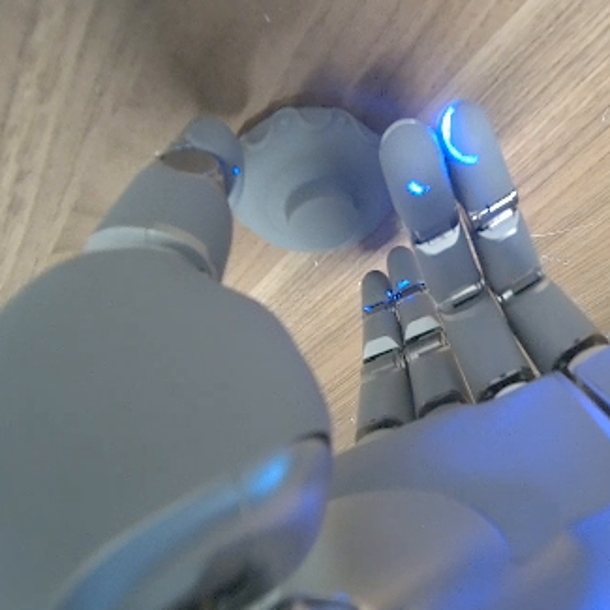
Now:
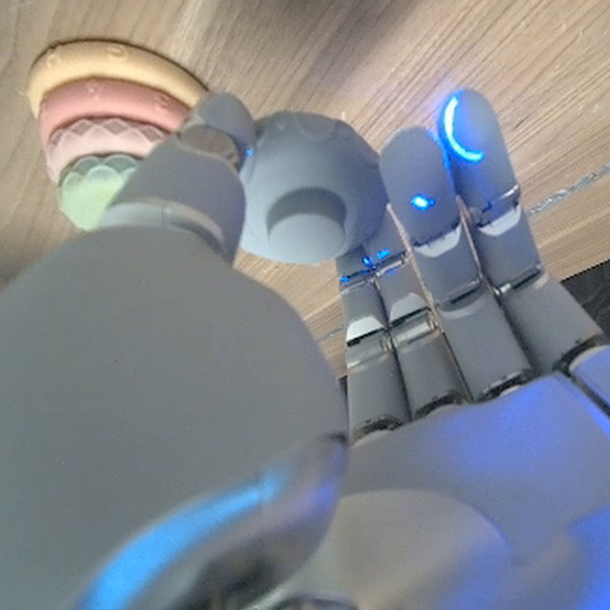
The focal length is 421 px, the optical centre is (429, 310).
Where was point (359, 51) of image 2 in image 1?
[330, 353]
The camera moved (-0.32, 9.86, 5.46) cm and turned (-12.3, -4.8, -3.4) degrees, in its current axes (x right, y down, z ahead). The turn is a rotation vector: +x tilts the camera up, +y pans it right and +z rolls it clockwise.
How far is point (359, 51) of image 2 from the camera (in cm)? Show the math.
In image 1: (330, 353)
Lens distortion: small, but non-square pixels can throw off triangulation
Depth ≈ 24.4 cm
